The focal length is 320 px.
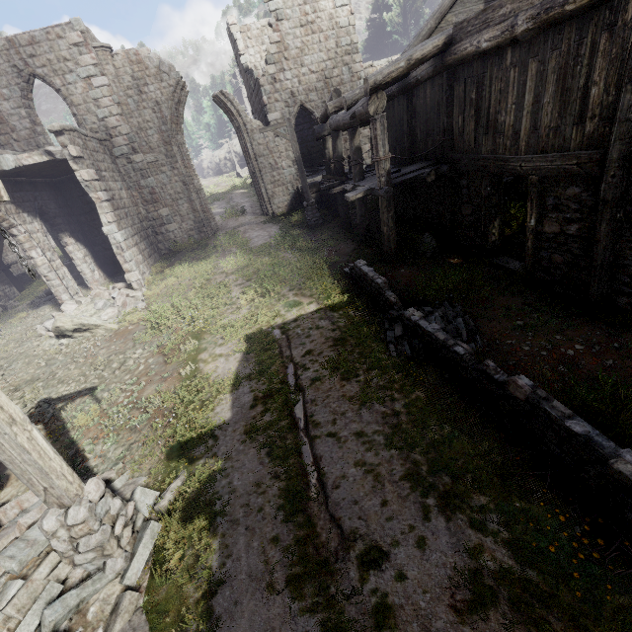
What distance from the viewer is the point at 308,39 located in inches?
666

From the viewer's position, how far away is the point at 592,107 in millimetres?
5352

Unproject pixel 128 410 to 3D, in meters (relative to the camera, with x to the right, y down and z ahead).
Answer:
(-4.25, 2.14, 7.18)

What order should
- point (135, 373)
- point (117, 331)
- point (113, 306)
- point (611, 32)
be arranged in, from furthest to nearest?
point (113, 306)
point (117, 331)
point (135, 373)
point (611, 32)

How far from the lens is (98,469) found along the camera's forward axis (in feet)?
19.5

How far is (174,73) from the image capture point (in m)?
16.0

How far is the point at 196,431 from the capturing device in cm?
592

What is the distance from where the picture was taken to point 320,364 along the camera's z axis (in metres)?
6.75

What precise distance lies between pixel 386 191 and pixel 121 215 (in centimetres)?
1228

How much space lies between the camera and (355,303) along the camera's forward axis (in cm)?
872

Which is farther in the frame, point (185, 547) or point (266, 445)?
point (266, 445)

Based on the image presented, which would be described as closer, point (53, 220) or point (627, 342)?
point (627, 342)

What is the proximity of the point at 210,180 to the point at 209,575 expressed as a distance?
5053cm

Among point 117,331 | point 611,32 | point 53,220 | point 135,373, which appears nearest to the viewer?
point 611,32

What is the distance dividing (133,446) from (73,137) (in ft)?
42.4

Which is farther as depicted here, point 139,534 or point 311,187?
point 311,187

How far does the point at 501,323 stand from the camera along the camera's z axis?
6641 mm

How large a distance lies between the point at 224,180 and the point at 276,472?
44303 millimetres

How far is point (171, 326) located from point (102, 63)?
564 inches

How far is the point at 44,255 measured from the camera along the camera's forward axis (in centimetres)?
1324

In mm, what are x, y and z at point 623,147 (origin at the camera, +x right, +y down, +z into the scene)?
(4822, -2639, 4953)

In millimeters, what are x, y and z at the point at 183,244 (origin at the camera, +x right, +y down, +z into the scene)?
(-7789, -4198, 18531)

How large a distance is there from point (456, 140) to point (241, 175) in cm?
3671
